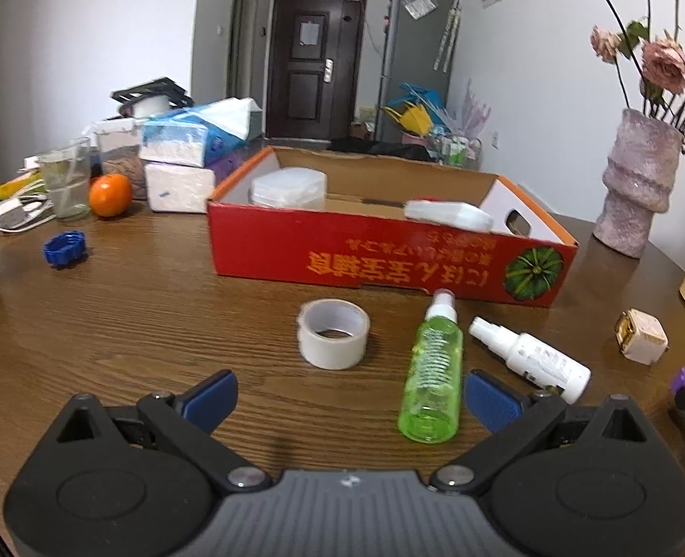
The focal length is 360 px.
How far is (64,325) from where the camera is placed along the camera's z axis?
0.756 feet

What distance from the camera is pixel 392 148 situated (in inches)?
59.65

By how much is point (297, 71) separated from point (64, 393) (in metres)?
4.76

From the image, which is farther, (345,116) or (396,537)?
(345,116)

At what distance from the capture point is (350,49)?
388.7 cm

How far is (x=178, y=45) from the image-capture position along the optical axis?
6.641 feet

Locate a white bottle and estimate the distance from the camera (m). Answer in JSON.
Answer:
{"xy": [450, 214], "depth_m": 0.228}

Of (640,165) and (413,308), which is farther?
(640,165)

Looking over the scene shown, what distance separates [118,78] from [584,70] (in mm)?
3028

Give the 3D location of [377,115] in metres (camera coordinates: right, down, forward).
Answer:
(0.302, -1.427, 2.899)

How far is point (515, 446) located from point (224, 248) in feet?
0.90

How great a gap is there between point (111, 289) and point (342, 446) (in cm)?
24.7

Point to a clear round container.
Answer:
(289, 187)

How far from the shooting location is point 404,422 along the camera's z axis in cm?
17.9

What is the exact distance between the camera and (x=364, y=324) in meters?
0.23

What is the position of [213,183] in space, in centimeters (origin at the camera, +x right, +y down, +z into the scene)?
(-15.9, -11.6, 40.8)

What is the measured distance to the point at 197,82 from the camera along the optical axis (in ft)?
7.67

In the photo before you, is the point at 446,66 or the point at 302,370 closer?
the point at 302,370

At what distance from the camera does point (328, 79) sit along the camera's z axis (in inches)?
161.54
